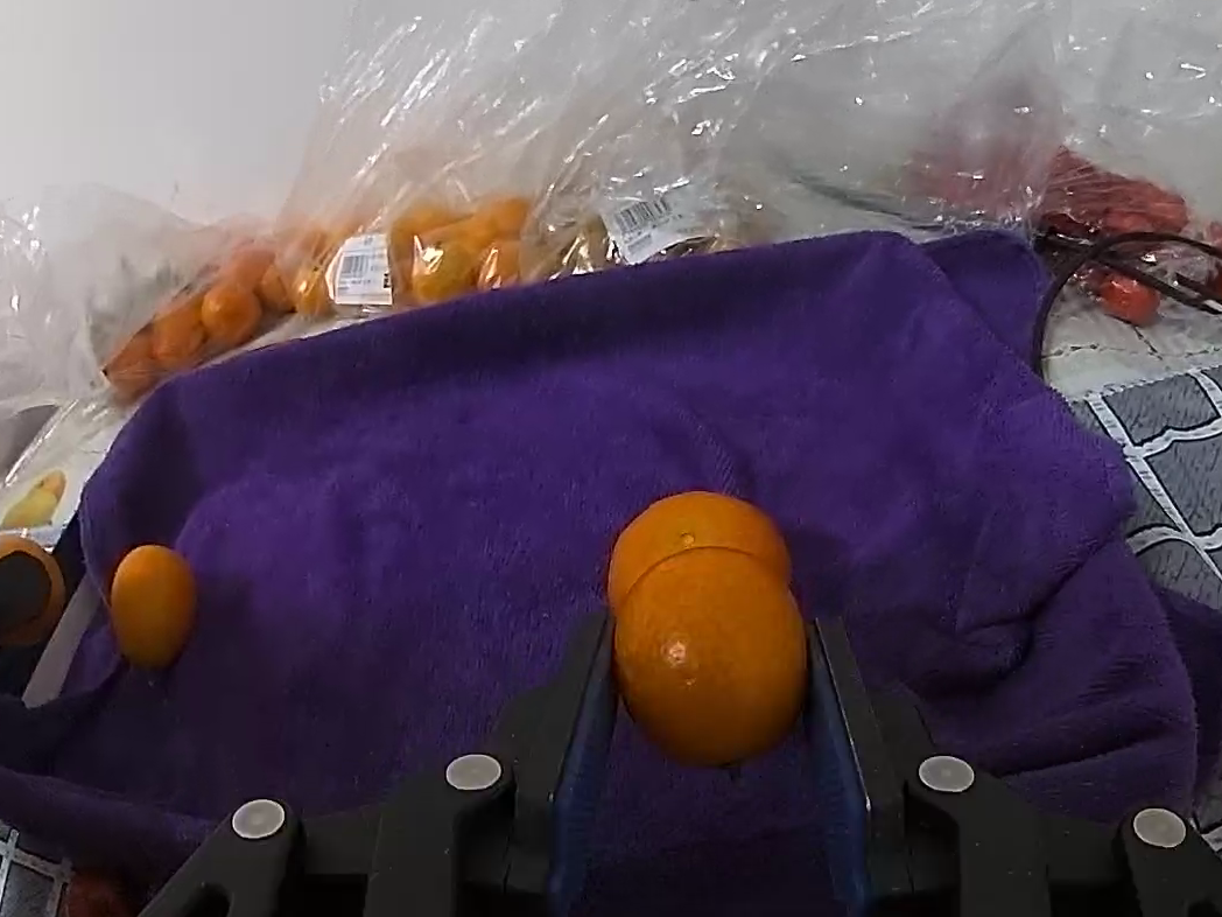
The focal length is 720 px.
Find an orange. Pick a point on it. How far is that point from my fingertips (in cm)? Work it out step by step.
Where the fingertips would meet: at (716, 654), depth ≈ 12.9 cm
Orange: at (711, 637), depth ≈ 10.1 cm
Ahead = object depth - fingertip depth = 10.1 - 12.9 = -2.8 cm
Right of the fingertips ≈ -0.1 cm
Down from the fingertips ≈ -1.1 cm
Straight-line distance = √(ahead² + right² + down²) = √((-2.8)² + (-0.1)² + (-1.1)²) = 3.0 cm
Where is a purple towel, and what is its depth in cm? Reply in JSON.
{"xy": [394, 505], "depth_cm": 22.0}
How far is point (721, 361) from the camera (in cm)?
24.9
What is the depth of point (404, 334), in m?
0.259
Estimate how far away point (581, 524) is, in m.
0.200
